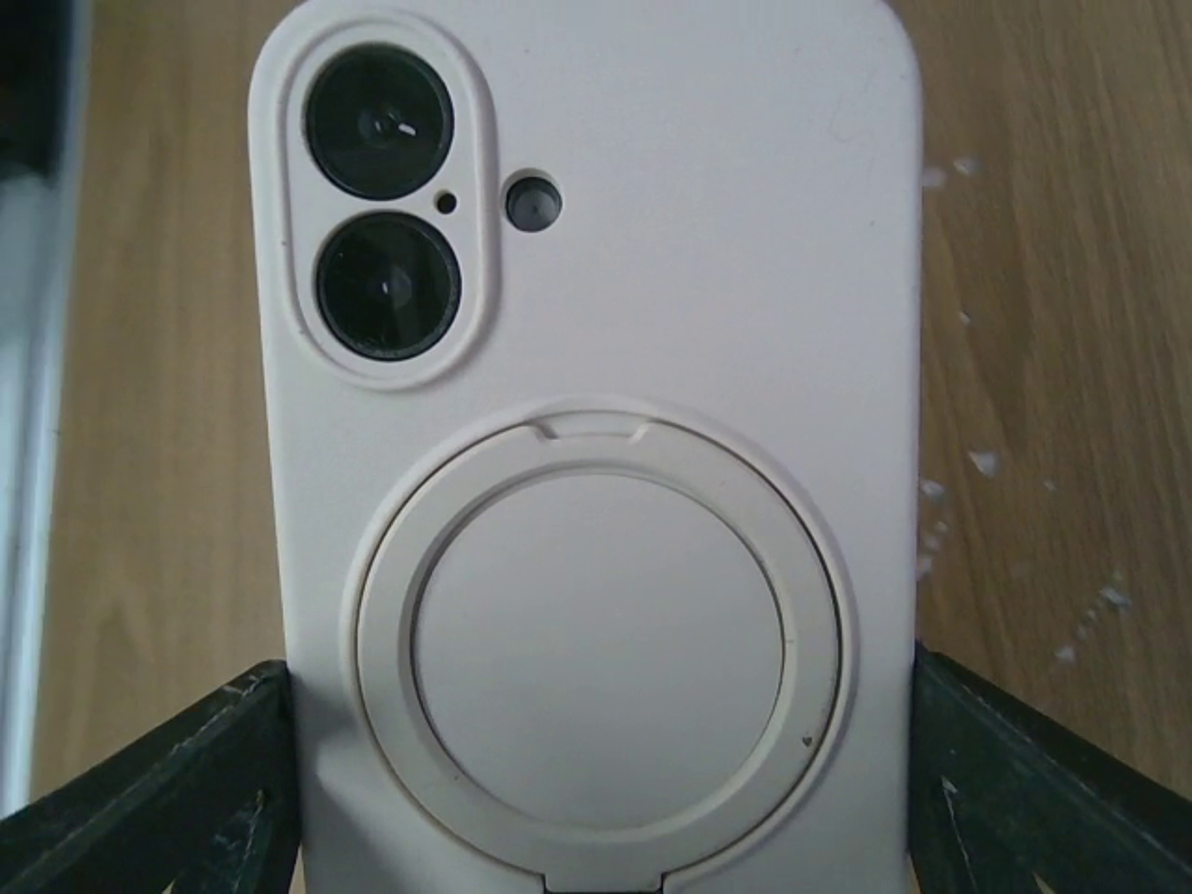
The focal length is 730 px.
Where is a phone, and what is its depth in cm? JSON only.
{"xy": [589, 250], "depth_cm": 8.0}
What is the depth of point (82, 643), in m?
0.257
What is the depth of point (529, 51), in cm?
7.8
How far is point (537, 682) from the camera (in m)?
0.084
